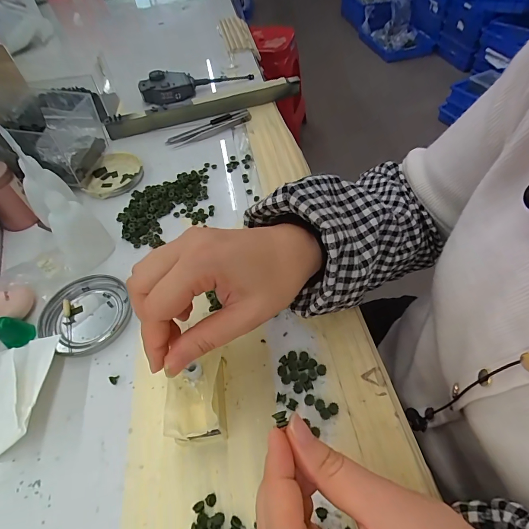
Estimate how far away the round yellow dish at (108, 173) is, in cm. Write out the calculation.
Opposite edges: (87, 178), (141, 178)
Real size ≈ 7.0 cm
Size in the image = 141 - 87 = 54 px
Focal length ≈ 330 px
Distance = focal length × real size / size in the image = 330 × 7.0 / 54 = 42.8 cm
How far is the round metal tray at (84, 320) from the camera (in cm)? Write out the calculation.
Opposite edges: (39, 315), (131, 315)
Real size ≈ 8.3 cm
Size in the image = 131 - 39 = 92 px
Distance = focal length × real size / size in the image = 330 × 8.3 / 92 = 29.8 cm
